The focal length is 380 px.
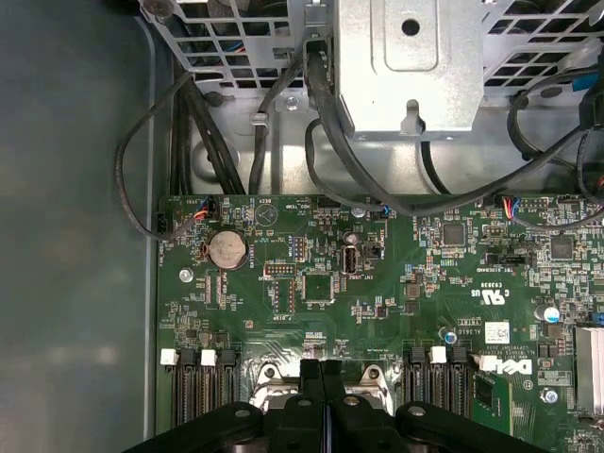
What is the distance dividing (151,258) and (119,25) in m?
0.11

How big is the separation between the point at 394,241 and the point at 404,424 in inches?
4.44

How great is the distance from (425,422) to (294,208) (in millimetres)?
128

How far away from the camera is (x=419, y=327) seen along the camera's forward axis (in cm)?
20.1

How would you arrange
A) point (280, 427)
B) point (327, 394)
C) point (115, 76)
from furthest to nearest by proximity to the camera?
point (115, 76)
point (327, 394)
point (280, 427)

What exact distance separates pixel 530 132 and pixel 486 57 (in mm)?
65

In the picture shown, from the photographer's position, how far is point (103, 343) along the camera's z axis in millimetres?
158

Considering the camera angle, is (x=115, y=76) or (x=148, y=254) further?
(x=148, y=254)

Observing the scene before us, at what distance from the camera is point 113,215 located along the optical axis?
0.545 ft

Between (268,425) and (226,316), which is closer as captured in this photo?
(268,425)

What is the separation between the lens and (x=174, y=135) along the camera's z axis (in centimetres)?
22.3

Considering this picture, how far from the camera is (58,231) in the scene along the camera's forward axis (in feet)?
0.42

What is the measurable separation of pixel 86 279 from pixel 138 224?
3.7 centimetres

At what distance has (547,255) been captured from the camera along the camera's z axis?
201mm

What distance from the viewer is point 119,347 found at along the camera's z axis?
17.1cm

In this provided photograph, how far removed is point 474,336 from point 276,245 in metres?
0.12

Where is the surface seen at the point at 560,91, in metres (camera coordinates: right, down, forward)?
(0.150, -0.081, 0.214)

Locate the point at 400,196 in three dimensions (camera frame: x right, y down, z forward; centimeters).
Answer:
(5.5, -1.9, 20.5)

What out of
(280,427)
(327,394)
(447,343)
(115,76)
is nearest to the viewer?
(280,427)

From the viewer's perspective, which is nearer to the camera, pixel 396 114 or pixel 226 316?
pixel 396 114

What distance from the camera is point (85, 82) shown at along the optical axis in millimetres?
144

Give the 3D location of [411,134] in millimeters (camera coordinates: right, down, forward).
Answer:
(38, -33, 129)

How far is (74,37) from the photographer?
0.14 m
